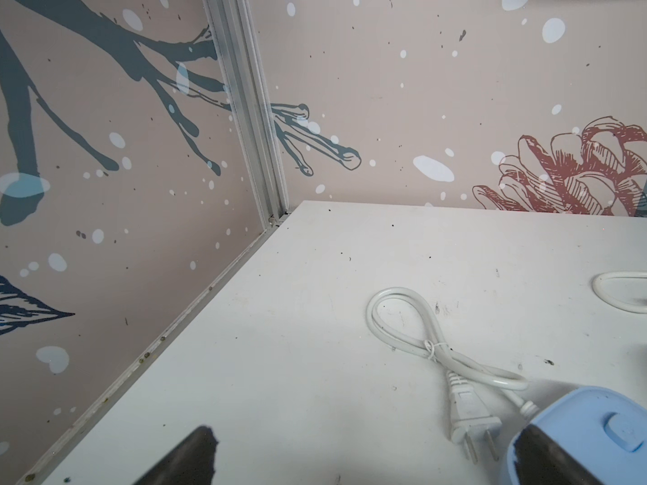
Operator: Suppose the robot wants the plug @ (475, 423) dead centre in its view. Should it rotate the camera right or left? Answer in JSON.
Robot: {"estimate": "right"}
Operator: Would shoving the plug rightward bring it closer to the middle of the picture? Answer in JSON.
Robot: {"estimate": "no"}
